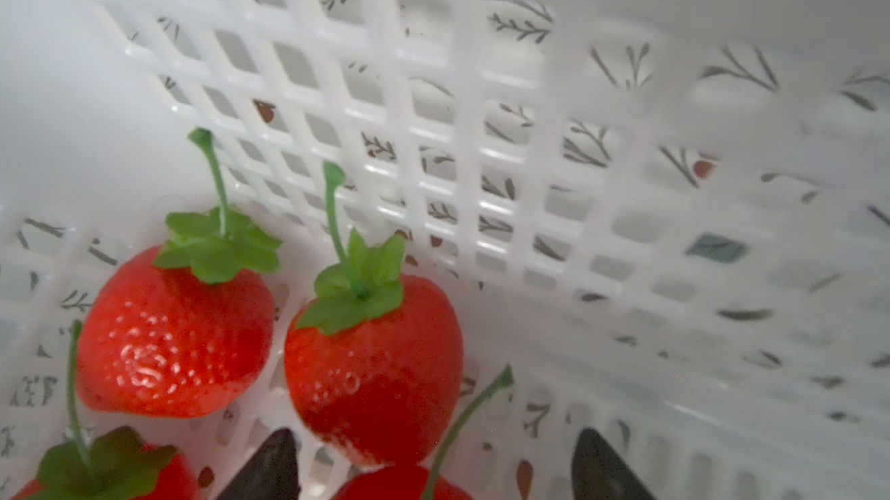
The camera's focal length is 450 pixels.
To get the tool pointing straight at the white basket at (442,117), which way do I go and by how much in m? 0.000 m left, 0.065 m up
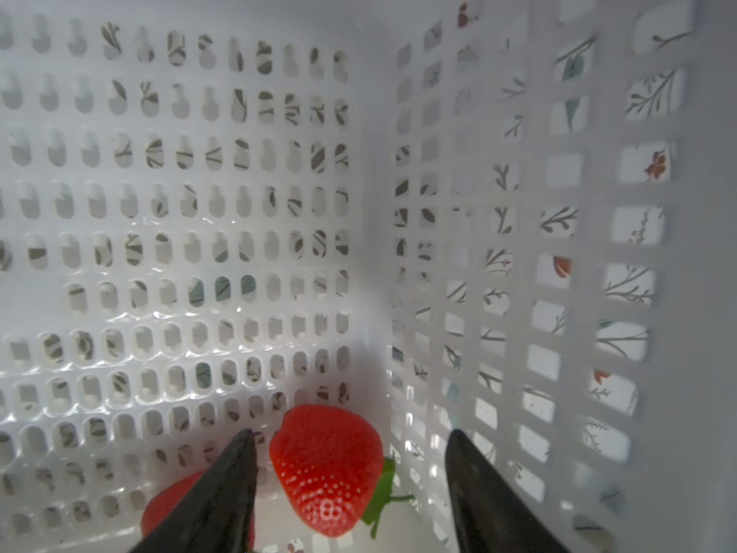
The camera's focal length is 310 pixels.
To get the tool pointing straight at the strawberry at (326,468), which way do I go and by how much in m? 0.011 m left, 0.023 m down
